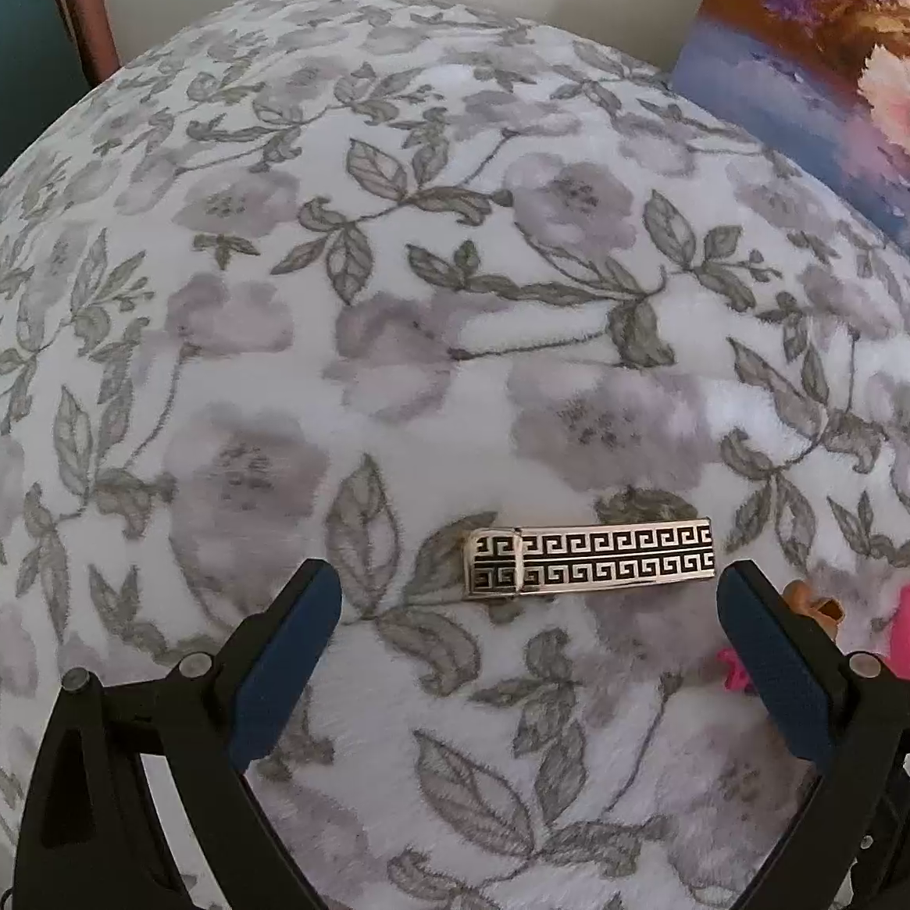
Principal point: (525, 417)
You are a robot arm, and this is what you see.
Query: I need the 3D location of the metal buckle in the camera's coordinate frame (x right, y down, z forward). What is it in inches?
Result: 0.4, 1.5, 5.4
